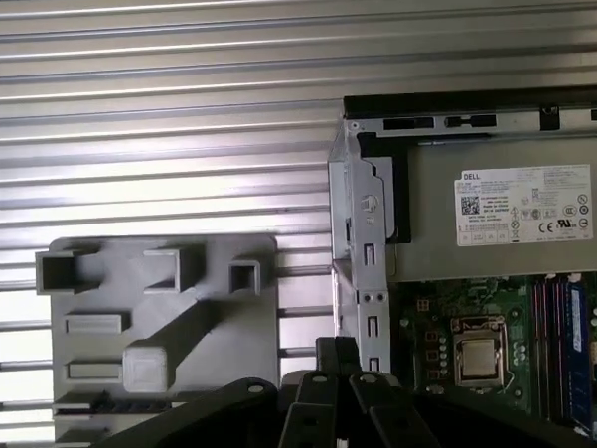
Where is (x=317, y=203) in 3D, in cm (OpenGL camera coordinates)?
(1.8, 2.0, -37.4)

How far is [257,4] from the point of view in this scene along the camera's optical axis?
0.373m

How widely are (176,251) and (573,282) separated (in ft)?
1.145

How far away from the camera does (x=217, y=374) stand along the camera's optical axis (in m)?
0.370

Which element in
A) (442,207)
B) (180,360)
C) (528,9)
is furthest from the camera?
(528,9)

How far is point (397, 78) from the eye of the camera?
0.370m

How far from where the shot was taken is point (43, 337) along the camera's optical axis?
0.382 meters

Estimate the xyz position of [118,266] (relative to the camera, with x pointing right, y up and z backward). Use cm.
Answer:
(-17.1, -4.1, -37.2)

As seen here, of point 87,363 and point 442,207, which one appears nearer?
point 442,207

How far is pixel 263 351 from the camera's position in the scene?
371mm

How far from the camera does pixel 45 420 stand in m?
0.383

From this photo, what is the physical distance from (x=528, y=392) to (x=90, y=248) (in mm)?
436

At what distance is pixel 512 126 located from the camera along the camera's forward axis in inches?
8.21

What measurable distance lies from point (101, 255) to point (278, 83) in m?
0.234

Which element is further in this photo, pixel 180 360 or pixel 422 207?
pixel 180 360

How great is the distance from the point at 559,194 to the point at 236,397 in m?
0.209

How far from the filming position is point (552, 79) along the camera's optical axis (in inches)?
14.35

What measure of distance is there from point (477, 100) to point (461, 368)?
0.835ft

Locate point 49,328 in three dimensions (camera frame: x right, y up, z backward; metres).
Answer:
(-0.244, -0.102, -0.382)

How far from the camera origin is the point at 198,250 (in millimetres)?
370

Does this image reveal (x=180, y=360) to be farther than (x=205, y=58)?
No

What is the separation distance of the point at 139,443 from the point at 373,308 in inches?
5.64

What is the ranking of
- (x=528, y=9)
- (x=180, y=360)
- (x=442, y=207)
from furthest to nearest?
(x=528, y=9), (x=180, y=360), (x=442, y=207)
